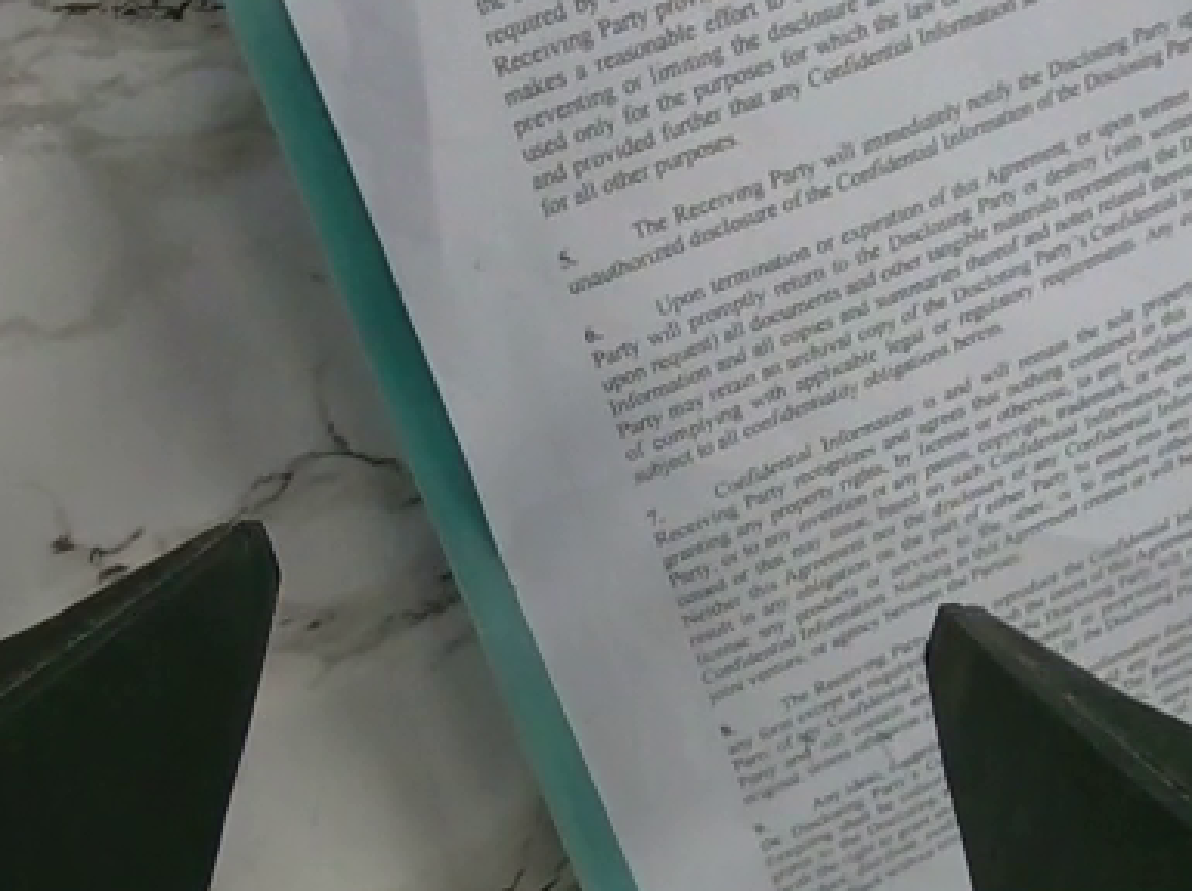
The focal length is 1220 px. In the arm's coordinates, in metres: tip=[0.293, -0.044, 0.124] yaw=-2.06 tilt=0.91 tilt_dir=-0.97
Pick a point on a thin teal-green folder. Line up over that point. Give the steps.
Thin teal-green folder: pixel (264, 26)
Where the gripper would land: (337, 534)
Error right in the image ≈ -0.027 m
Error up in the image ≈ 0.080 m
Image right, in the arm's axes = (cos(yaw), sin(yaw)) = (cos(-2.06), sin(-2.06)) = (-0.470, -0.883)
Image up, in the arm's axes = (-sin(yaw), cos(yaw)) = (0.883, -0.470)
Move = error right × image right + error up × image up = -0.027 × (-0.470, -0.883) + 0.080 × (0.883, -0.470) = (0.083, -0.014) m
New position = tip + move = (0.293, -0.044) + (0.083, -0.014) = (0.376, -0.058) m
Length of the move = √(0.083² + (-0.014)²) = 0.084 m
Lined up to begin with (within 0.02 m)? 0.084 ≥ 0.02, so no
